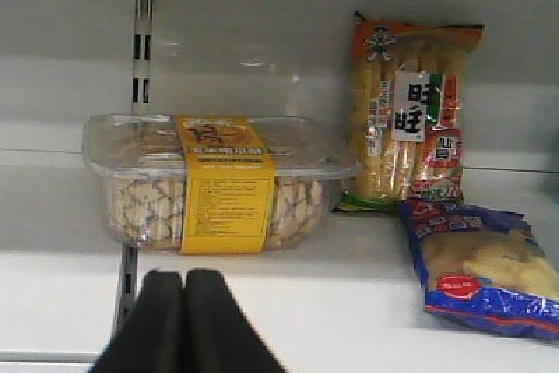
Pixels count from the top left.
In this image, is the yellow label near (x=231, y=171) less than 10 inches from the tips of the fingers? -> no
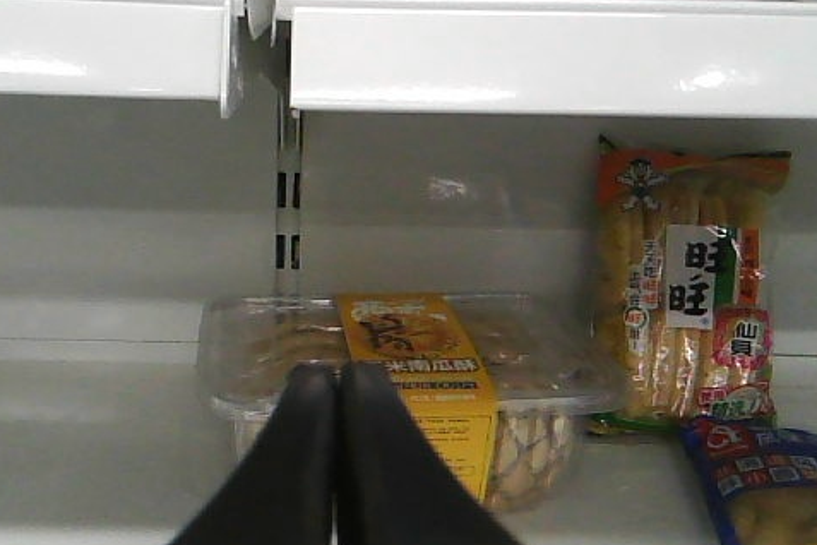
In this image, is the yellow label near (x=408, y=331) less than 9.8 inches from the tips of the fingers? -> no
